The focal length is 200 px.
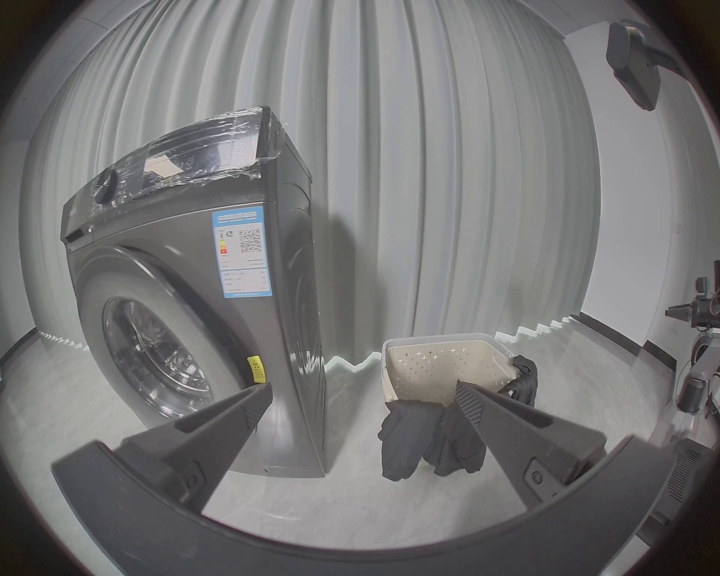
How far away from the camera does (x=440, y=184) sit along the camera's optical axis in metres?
0.749

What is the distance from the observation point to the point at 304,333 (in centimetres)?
38.7

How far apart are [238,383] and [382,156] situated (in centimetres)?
88.7

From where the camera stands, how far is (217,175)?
174 millimetres

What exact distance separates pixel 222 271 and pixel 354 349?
77.1 cm

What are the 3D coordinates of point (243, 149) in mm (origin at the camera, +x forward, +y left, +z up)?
(170, 131, 156)

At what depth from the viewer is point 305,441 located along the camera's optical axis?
0.346 m

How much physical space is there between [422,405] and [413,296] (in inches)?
22.20

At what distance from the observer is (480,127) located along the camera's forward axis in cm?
66.1

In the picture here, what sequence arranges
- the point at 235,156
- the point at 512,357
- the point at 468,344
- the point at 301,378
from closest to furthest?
the point at 235,156 < the point at 301,378 < the point at 512,357 < the point at 468,344

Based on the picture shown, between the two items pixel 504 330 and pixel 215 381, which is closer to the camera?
pixel 215 381

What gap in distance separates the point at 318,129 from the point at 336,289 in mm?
667

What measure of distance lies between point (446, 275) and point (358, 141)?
2.181ft

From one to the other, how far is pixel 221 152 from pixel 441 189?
824 millimetres

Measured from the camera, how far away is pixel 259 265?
8.76 inches

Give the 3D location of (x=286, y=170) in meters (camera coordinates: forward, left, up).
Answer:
(0.262, 0.112, 0.180)

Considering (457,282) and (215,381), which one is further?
(457,282)

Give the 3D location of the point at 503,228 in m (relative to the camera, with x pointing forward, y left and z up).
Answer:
(0.851, -0.749, 0.308)

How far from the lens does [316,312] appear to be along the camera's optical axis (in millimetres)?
601

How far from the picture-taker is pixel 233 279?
0.732 ft

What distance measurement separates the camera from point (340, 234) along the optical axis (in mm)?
769

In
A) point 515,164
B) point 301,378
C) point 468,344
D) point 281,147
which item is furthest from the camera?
point 515,164

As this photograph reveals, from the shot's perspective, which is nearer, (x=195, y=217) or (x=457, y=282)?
(x=195, y=217)
